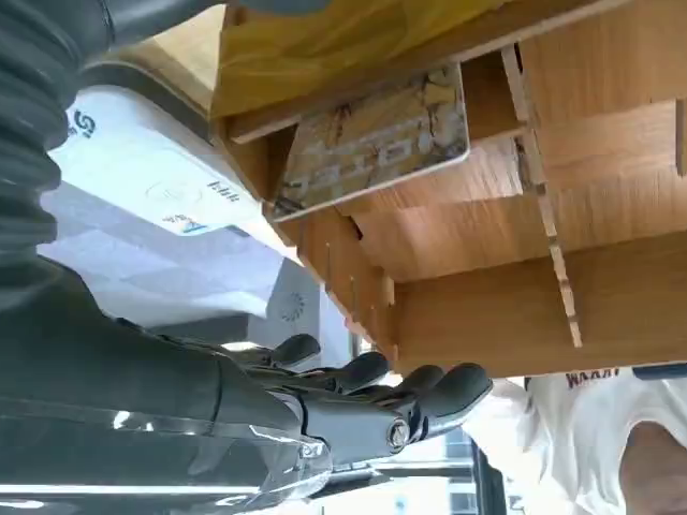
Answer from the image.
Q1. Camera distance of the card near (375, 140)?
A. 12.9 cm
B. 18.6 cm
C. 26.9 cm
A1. A

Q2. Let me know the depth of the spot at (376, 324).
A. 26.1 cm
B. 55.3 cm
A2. A

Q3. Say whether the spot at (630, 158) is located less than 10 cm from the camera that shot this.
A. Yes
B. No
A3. B

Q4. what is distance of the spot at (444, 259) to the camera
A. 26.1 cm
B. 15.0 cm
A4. A

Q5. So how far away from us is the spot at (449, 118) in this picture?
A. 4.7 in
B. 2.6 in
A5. A

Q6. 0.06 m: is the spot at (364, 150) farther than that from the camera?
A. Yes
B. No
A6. A

